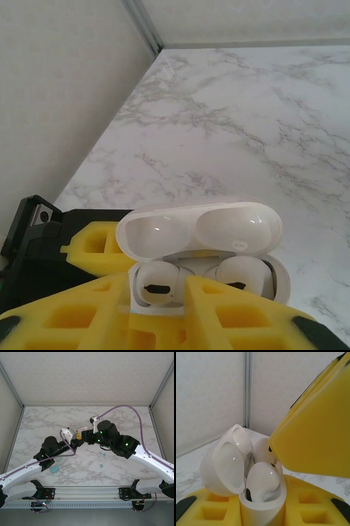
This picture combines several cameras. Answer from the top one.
The white charging case at <281, 283> lies roughly 0.041 m from the fingertips.
